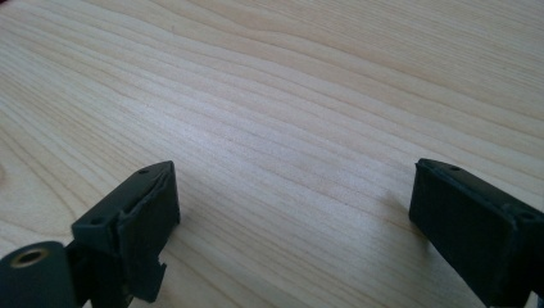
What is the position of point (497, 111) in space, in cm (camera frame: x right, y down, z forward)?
(10.3, -1.9, 12.6)

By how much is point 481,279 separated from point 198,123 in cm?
11.0

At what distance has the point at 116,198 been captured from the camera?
2.58 inches

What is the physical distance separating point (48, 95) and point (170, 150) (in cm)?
7.1

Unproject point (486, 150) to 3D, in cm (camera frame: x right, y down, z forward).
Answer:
(9.1, -0.1, 11.7)

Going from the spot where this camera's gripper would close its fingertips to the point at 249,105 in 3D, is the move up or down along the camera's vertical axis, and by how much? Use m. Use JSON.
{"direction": "up", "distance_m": 0.029}

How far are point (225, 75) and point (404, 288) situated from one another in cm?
11.7

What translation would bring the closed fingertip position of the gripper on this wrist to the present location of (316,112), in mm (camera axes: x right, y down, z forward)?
(11, -25, 14)

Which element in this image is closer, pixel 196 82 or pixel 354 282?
pixel 354 282

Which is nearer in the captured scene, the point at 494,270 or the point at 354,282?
the point at 494,270

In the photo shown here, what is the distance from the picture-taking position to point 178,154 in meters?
0.12

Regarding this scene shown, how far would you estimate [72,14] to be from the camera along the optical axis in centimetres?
15.9

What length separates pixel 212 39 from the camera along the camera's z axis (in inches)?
5.85

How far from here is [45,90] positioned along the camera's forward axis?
13.4cm

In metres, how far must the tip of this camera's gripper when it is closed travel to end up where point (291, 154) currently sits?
0.008

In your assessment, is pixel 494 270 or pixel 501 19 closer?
pixel 494 270

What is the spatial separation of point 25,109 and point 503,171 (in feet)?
0.70

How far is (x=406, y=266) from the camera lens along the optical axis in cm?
9.7

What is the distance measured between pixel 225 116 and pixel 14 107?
10.0cm

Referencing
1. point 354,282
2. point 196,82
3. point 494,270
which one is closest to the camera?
point 494,270

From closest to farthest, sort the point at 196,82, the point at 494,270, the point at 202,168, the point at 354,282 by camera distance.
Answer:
the point at 494,270, the point at 354,282, the point at 202,168, the point at 196,82

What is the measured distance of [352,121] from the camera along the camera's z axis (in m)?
0.12

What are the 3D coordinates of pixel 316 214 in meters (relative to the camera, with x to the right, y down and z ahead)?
(0.017, 0.023, 0.106)

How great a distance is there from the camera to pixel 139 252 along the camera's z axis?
0.06 m

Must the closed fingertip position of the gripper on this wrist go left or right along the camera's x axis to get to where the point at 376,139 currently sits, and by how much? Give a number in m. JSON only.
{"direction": "right", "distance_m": 0.036}

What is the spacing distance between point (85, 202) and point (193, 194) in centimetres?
4.3

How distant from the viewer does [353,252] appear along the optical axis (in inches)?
3.92
